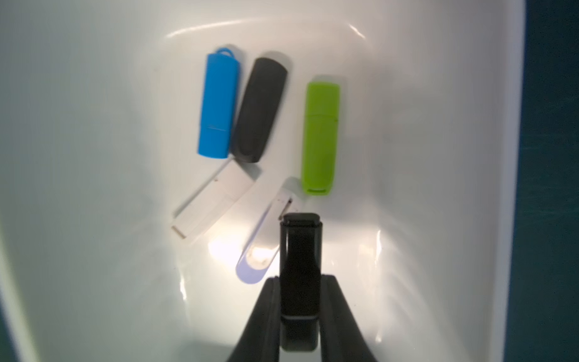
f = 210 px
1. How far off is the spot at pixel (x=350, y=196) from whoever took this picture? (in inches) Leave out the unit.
5.3
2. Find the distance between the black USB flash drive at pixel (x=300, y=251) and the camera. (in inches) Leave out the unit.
3.2
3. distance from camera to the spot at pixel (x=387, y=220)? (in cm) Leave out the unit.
13.6
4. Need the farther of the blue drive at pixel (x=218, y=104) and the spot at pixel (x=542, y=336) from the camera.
spot at pixel (x=542, y=336)
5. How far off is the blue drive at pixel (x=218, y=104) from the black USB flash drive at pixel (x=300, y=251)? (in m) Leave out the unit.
0.084
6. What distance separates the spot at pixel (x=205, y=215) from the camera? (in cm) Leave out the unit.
13.2
